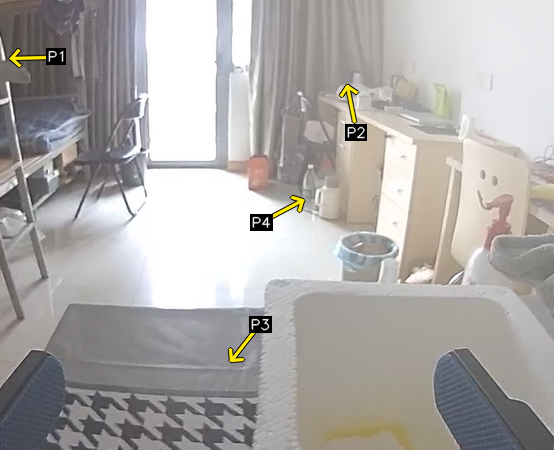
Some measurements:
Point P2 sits 3.14 metres from the camera.
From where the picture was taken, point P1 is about 3.21 metres away.
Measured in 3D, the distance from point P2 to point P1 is 2.85 metres.
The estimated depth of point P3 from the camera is 0.46 metres.
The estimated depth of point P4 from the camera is 3.30 metres.
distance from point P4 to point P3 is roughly 2.86 metres
